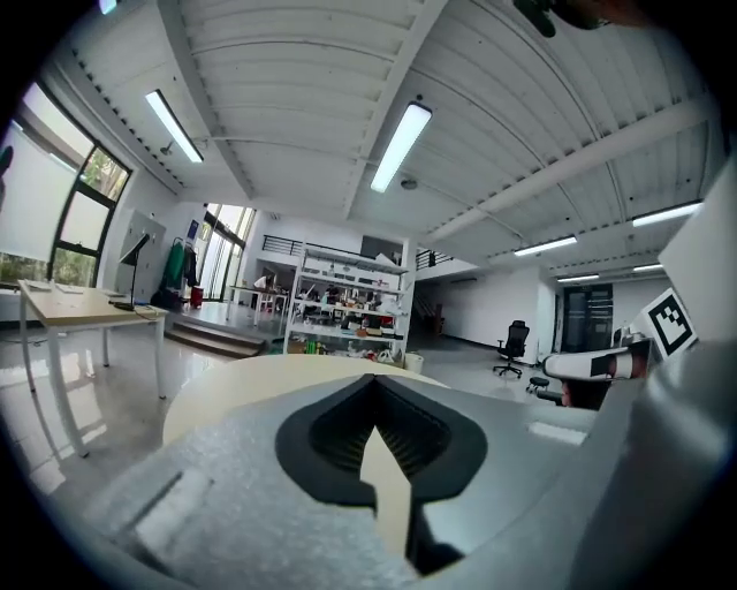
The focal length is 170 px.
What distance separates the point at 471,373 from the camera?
112.66 inches

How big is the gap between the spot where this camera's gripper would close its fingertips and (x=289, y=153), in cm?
268.9

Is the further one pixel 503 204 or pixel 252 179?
pixel 252 179

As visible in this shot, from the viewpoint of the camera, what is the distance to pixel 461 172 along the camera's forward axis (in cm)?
175.8

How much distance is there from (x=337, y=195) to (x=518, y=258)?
4.300 metres

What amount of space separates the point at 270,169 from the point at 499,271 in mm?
6080

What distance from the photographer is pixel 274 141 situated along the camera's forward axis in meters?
1.549

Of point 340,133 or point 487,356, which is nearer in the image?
point 340,133

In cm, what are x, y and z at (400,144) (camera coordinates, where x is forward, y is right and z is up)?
(124.0, 26.1, 127.4)

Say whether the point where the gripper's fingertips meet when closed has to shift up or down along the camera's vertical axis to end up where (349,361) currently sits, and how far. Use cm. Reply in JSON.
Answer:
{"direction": "down", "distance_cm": 36.5}

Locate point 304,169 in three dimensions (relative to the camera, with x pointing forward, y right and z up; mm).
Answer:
(2101, -938, 1724)

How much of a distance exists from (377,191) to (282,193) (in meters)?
1.704

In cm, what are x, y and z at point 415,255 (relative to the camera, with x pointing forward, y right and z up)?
(346.2, 92.1, 72.5)

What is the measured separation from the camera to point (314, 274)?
2.509 meters

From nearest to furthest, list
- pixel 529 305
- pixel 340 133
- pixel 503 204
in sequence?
pixel 340 133 → pixel 503 204 → pixel 529 305

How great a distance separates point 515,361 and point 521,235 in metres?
3.288

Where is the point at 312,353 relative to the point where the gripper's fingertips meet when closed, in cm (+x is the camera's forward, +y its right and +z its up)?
(232.0, -86.6, -88.4)

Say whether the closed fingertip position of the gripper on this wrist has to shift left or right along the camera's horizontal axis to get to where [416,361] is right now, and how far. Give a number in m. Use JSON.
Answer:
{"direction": "right", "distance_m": 0.675}

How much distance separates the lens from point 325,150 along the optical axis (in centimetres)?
173.6

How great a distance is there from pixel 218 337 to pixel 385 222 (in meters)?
3.649

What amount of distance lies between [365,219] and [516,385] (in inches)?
165.66

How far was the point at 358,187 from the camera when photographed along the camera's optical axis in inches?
94.54

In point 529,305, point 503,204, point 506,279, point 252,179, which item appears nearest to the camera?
point 503,204

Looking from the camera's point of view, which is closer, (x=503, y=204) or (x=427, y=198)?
(x=503, y=204)

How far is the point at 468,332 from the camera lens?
532.6 centimetres

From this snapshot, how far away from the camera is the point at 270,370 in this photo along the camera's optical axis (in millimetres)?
635

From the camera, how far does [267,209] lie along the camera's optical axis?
9.108 ft
